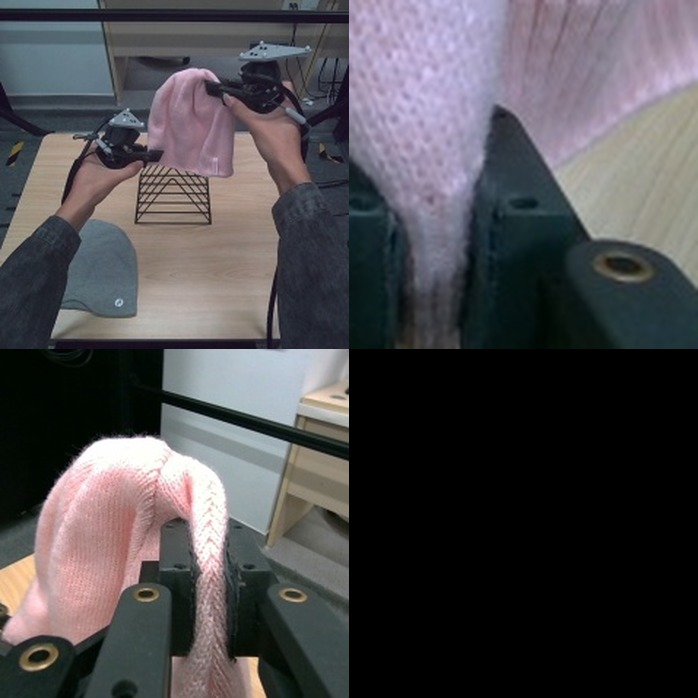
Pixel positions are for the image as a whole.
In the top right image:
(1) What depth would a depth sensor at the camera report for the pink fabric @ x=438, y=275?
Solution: approx. 9.2 cm
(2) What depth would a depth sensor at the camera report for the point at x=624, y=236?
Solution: approx. 37.9 cm
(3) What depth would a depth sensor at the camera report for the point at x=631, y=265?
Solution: approx. 7.5 cm
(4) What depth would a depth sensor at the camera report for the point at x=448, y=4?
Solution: approx. 7.6 cm
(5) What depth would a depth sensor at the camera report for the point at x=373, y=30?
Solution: approx. 7.3 cm
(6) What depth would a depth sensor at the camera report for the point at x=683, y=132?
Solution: approx. 42.5 cm
